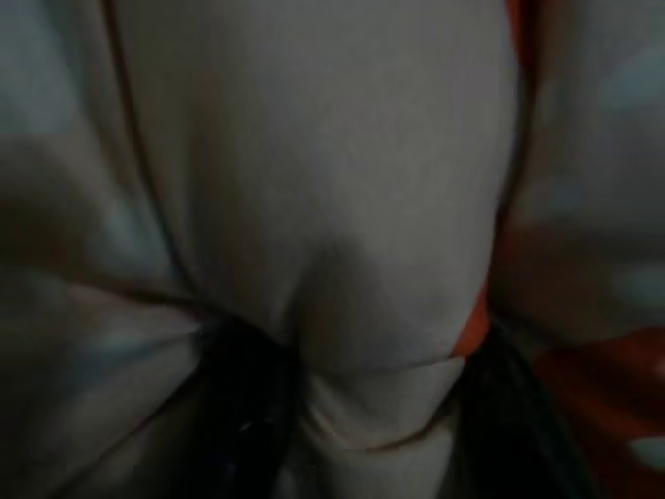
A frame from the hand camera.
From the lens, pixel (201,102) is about 2 inches away.
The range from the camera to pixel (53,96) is 2 inches.
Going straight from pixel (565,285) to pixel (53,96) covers 3 inches.
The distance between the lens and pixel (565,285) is 3 inches.
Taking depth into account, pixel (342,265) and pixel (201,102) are 1 inch apart.
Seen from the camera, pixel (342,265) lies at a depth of 2 inches.
